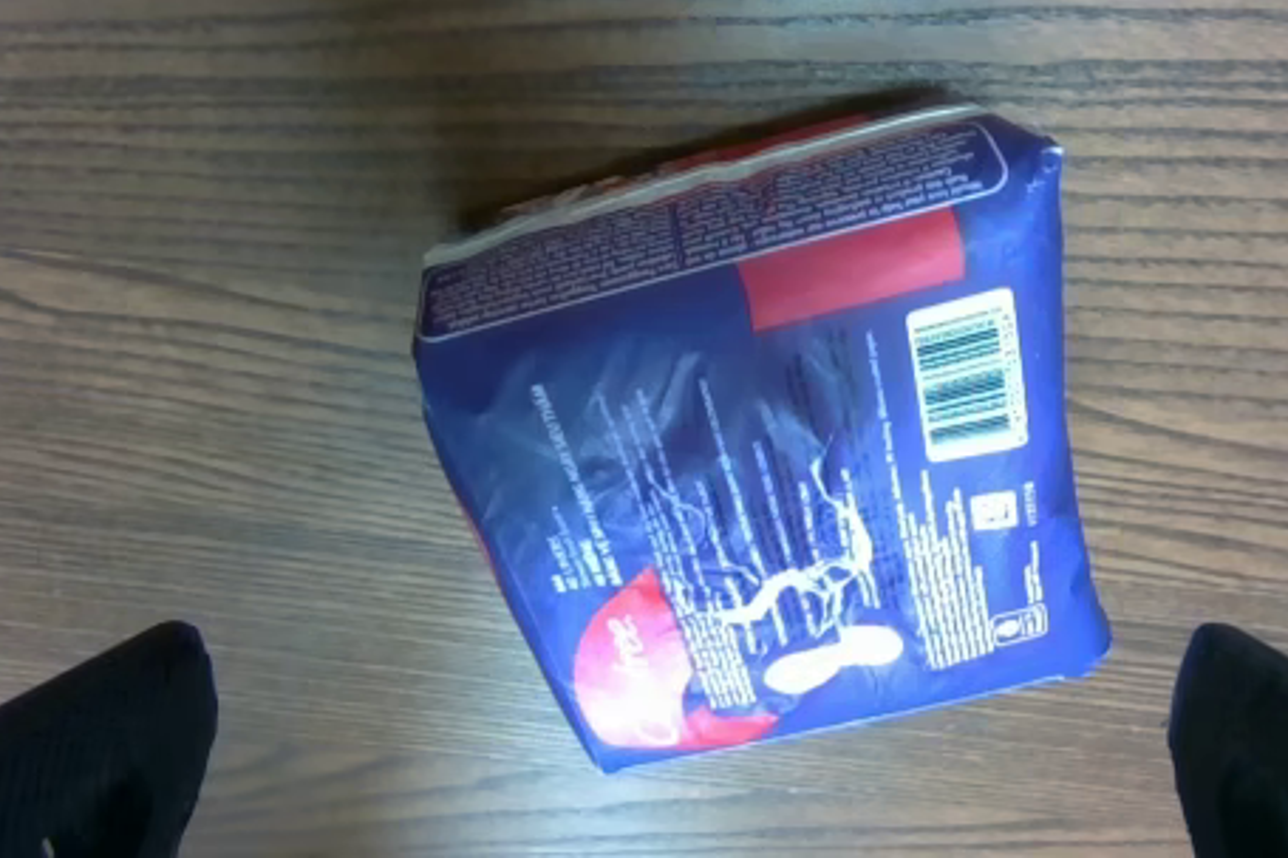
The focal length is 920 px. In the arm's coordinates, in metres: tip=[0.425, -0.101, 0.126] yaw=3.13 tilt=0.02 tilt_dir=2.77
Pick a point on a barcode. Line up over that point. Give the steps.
Barcode: pixel (963, 332)
Where the gripper would land: (660, 355)
Error right in the image ≈ 0.052 m
Error up in the image ≈ 0.005 m
Image right, in the arm's axes = (cos(yaw), sin(yaw)) = (cos(3.13), sin(3.13)) = (-1.000, 0.012)
Image up, in the arm's axes = (-sin(yaw), cos(yaw)) = (-0.012, -1.000)
Move = error right × image right + error up × image up = 0.052 × (-1.000, 0.012) + 0.005 × (-0.012, -1.000) = (-0.052, -0.004) m
New position = tip + move = (0.425, -0.101) + (-0.052, -0.004) = (0.373, -0.105) m
Distance to move = √((-0.052)² + (-0.004)²) = 0.052 m
Lined up already (within 0.02 m)? 0.052 ≥ 0.02, so no
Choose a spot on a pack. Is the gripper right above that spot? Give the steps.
Pack: pixel (737, 346)
Where the gripper would land: (660, 355)
Error right in the image ≈ 0.013 m
Error up in the image ≈ 0.001 m
Image right, in the arm's axes = (cos(yaw), sin(yaw)) = (cos(3.13), sin(3.13)) = (-1.000, 0.012)
Image up, in the arm's axes = (-sin(yaw), cos(yaw)) = (-0.012, -1.000)
Move = error right × image right + error up × image up = 0.013 × (-1.000, 0.012) + 0.001 × (-0.012, -1.000) = (-0.013, -0.001) m
New position = tip + move = (0.425, -0.101) + (-0.013, -0.001) = (0.412, -0.102) m
Distance to move = √((-0.013)² + (-0.001)²) = 0.013 m
Lined up (within 0.02 m)? 0.013 < 0.02, so yes
